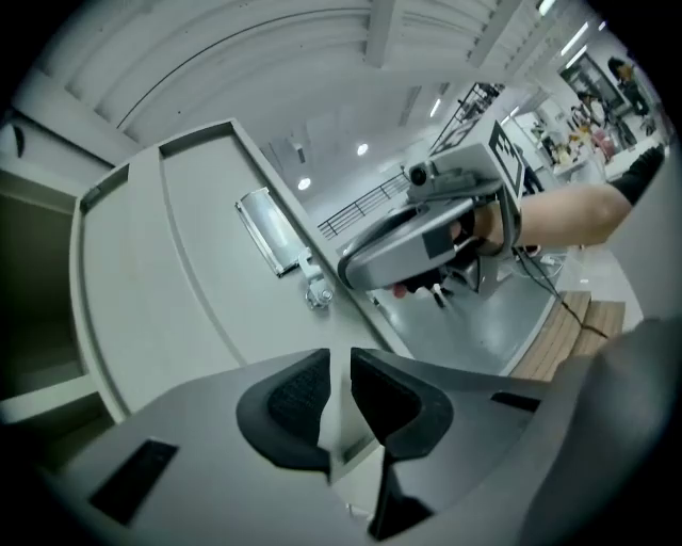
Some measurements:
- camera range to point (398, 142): 5.72 metres
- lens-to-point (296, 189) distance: 5.26 metres
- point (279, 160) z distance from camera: 3.72 metres
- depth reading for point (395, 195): 6.19 metres
